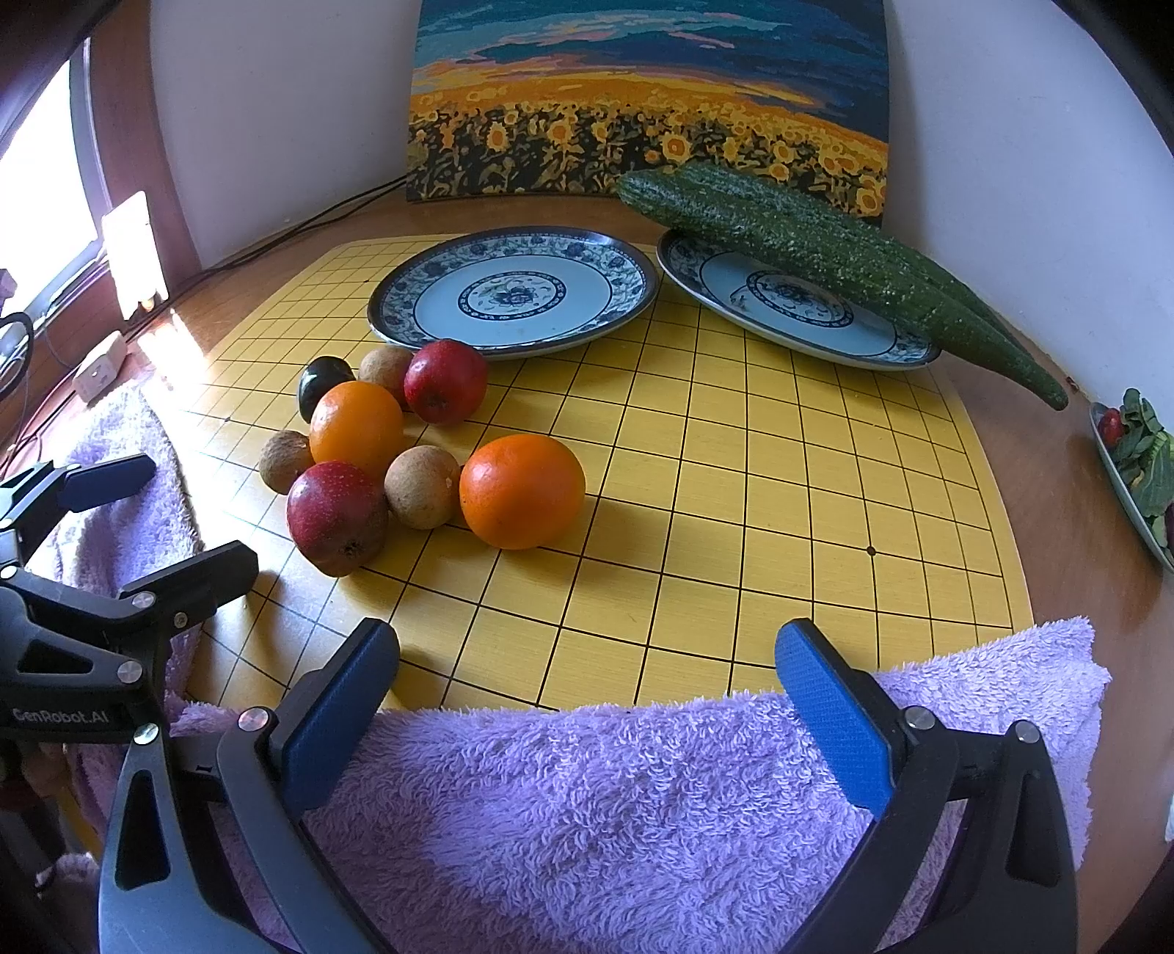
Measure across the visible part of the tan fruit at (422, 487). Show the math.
Physical size ≈ 2.4 cm
Edge pixels: (422, 445), (422, 528)
Size in pixels = 528 - 445 = 83 px
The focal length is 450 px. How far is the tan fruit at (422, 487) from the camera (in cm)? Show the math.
Depth = focal length * physical size / size in pixels = 450 * 2.4 / 83 = 13.0 cm
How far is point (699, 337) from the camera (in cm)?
20.2
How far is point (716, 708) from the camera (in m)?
0.094
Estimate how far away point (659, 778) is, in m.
0.080
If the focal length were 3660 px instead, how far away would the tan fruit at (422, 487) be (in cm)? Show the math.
Depth = focal length * physical size / size in pixels = 3660 * 2.4 / 83 = 105.8 cm
